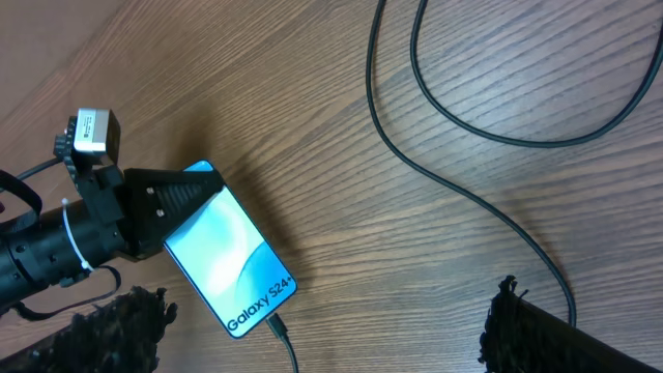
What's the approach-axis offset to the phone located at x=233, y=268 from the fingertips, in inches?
7.2 in more.

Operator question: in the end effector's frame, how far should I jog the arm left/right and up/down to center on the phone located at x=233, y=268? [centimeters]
Move the gripper 9.0 cm left and 13.1 cm down.

